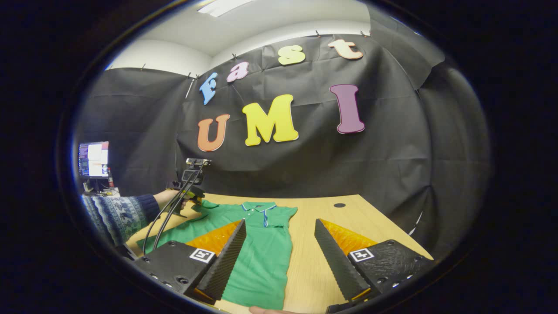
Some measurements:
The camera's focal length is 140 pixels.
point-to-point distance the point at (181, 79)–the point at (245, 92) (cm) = 111
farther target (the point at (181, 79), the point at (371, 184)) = point at (181, 79)
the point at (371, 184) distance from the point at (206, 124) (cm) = 124
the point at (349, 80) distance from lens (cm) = 60
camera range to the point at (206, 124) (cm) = 99
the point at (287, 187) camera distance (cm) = 80
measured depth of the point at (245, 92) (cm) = 88
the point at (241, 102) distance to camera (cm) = 89
